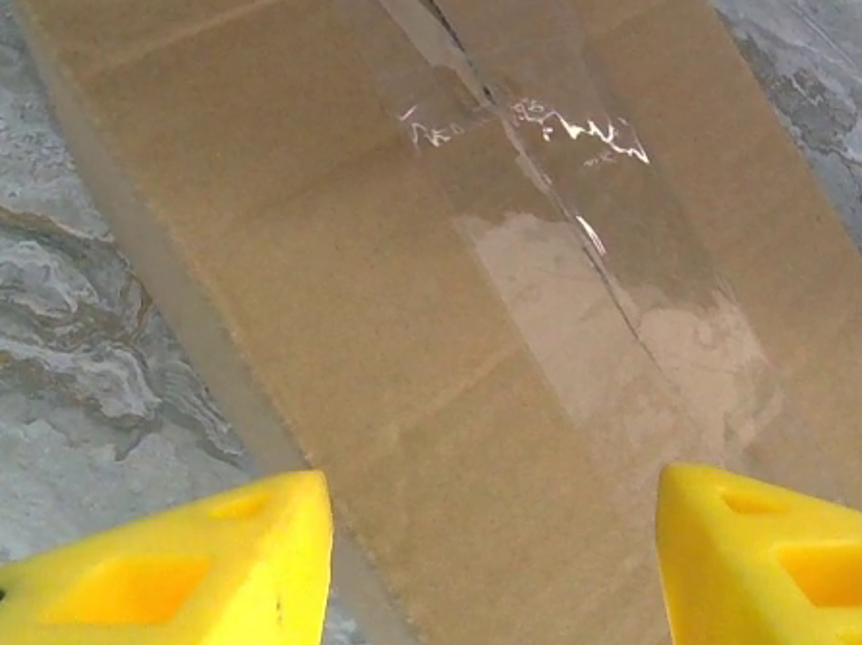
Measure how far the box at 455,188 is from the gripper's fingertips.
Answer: Roughly 6.5 centimetres
